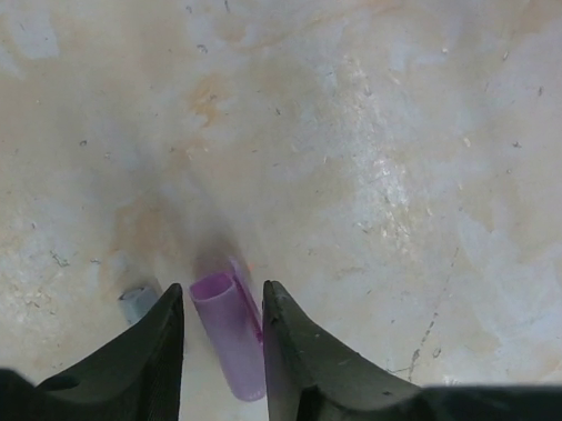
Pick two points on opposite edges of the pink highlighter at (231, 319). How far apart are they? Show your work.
True size ≈ 4.8 cm
Edge pixels: (212, 274), (264, 395)
Size in pixels = sqrt((264 - 212)^2 + (395 - 274)^2) = 132 px
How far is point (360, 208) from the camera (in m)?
0.163
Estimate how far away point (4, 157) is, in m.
0.153
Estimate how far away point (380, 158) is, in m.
0.159
